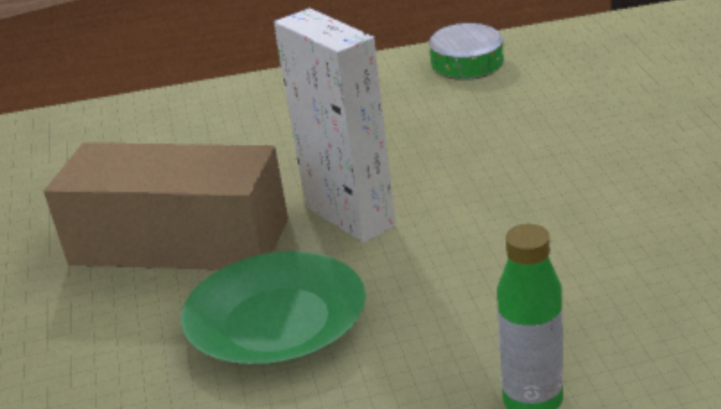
The depth at pixel x=434, y=194 is 1.083 m.
The distance from the camera to the plate near x=273, y=307 is 0.952 m.
The vector from the plate near x=273, y=307 to pixel x=183, y=149 has a length of 0.182 m.
The range from the camera to the box near x=338, y=122 is 0.971 m.
Pixel x=499, y=300 sits 0.769 m from the camera.
Pixel x=241, y=293 has a depth from the camera of 0.969 m.
Comparing pixel x=201, y=406 and pixel x=183, y=149, the smaller distance from the camera belongs to pixel x=201, y=406.
